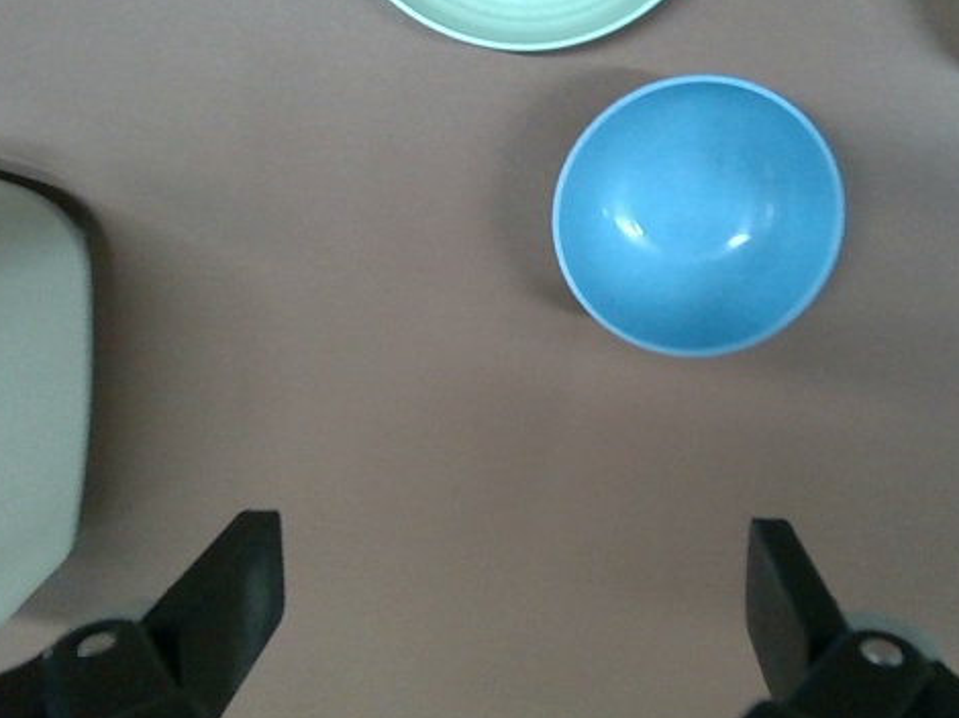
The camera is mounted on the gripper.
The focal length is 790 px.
Question: quick one: does the blue bowl at pixel (696, 223) have to move left or right to line up with the gripper?
a. left
b. right
Answer: a

Question: If we drive the gripper forward 4 in, do the fingertips stop short of the point where they'd be even with the blue bowl at pixel (696, 223)?
a. Yes
b. No
Answer: a

